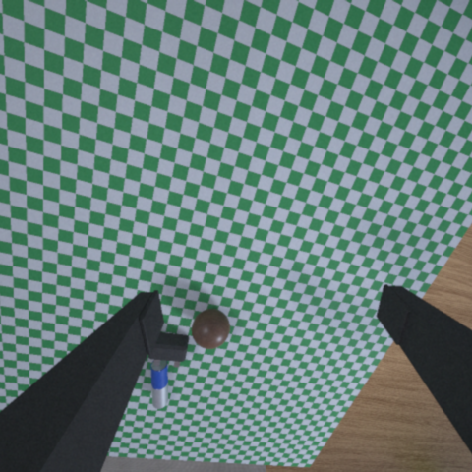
* **lateral gap from the jaws to the battery:** left by 11 cm
* **lateral gap from the jaws to the ball:** left by 5 cm
* **lateral gap from the jaws to the plug:** left by 9 cm
* **lateral gap from the jaws to pixel (x=315, y=346):** right by 7 cm
* **lateral gap from the jaws to pixel (x=399, y=62):** right by 12 cm
